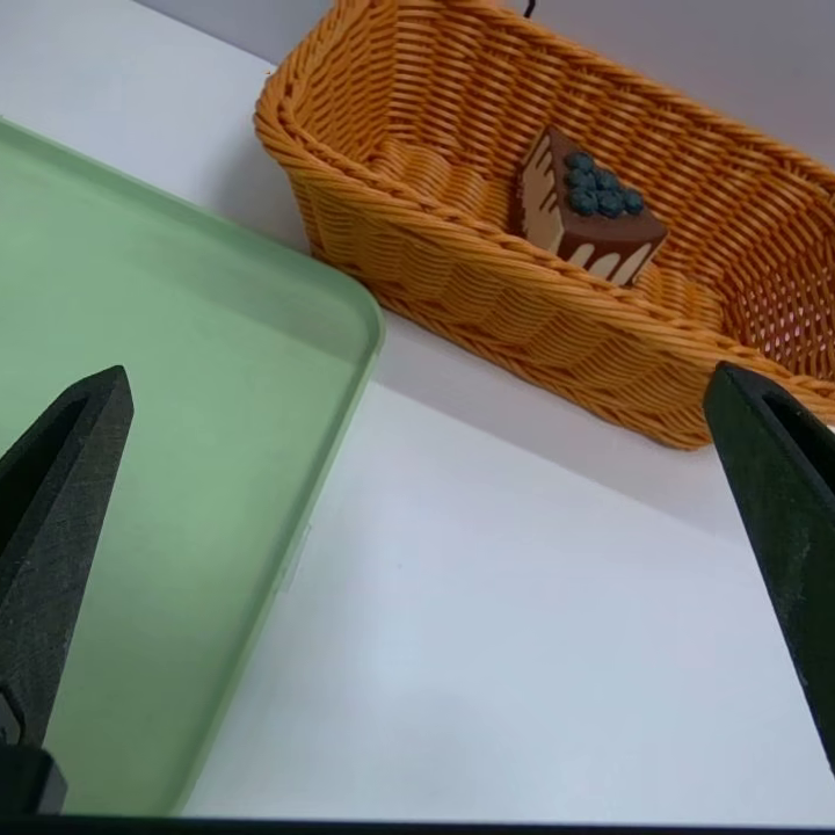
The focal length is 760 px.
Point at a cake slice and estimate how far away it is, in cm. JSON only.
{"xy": [579, 212], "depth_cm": 36.6}
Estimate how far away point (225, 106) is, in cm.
44.0
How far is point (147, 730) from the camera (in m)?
0.239
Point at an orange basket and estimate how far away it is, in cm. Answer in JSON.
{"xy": [408, 102], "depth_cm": 43.4}
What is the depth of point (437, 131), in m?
0.442
